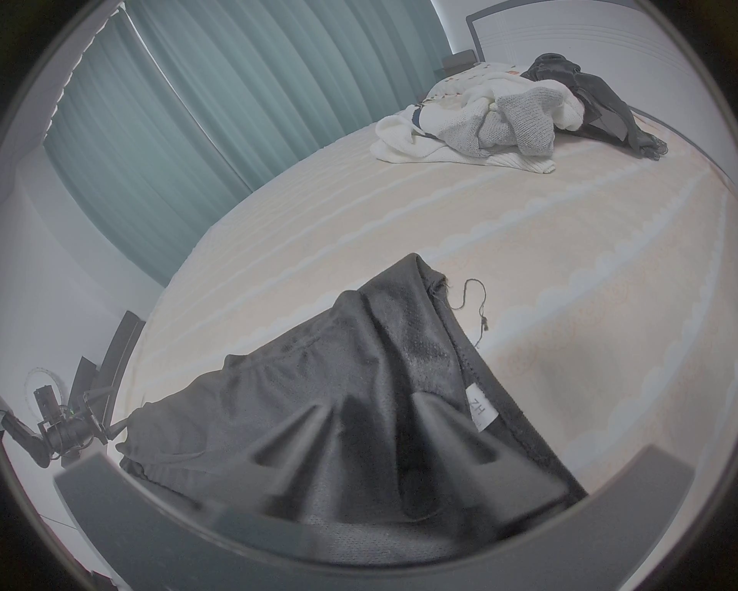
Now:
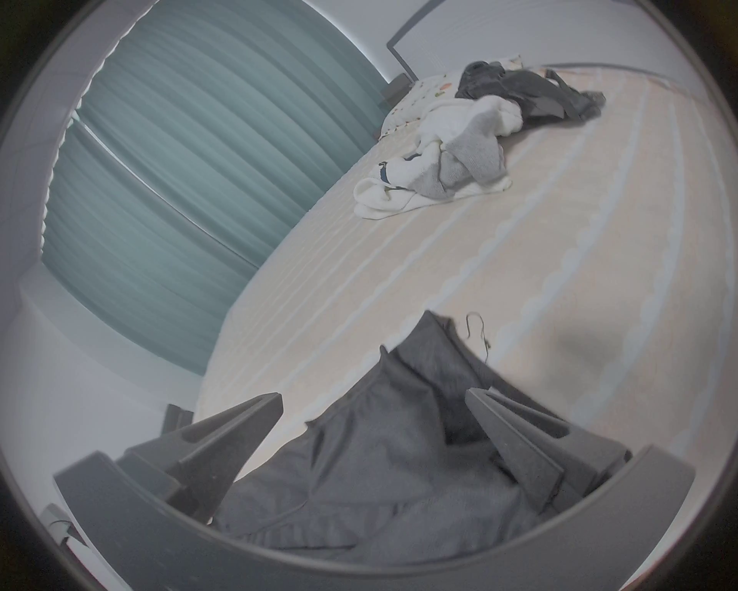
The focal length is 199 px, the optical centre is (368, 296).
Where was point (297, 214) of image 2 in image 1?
[311, 150]
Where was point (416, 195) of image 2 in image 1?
[445, 147]
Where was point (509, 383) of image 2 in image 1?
[500, 384]
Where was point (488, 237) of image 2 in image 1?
[515, 207]
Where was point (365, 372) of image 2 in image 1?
[315, 314]
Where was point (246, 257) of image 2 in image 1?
[245, 180]
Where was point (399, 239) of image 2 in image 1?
[409, 185]
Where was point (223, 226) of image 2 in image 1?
[231, 140]
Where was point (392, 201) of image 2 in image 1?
[415, 145]
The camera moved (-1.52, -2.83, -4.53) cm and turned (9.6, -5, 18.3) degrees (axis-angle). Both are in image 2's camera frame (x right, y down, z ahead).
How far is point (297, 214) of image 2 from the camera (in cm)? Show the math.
In image 1: (311, 150)
Lens distortion: too large to triangulate
Estimated depth ≈ 136.1 cm
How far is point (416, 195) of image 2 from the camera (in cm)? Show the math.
In image 1: (445, 147)
Lens distortion: too large to triangulate
Estimated depth ≈ 30.2 cm
